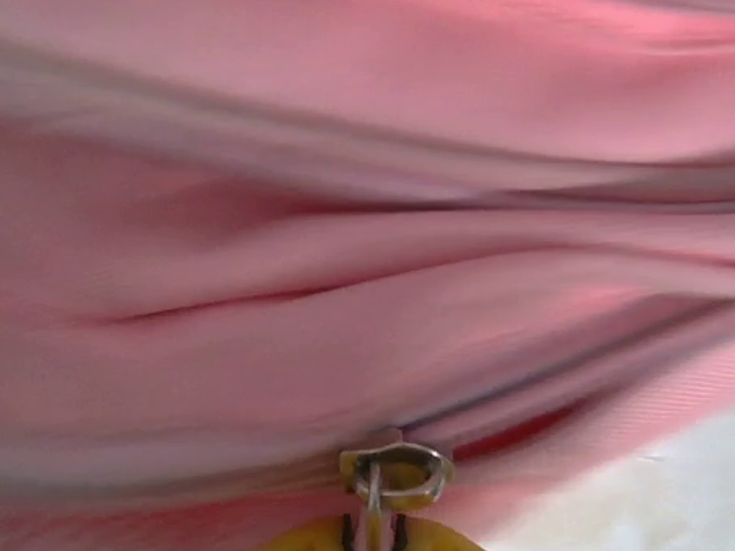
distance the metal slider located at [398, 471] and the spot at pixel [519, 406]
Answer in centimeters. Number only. 3.2
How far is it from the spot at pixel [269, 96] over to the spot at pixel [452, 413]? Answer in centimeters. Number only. 8.0
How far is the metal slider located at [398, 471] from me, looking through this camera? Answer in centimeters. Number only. 14.1
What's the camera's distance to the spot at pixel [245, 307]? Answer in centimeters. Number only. 13.5
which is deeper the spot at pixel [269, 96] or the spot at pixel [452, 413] spot at pixel [452, 413]
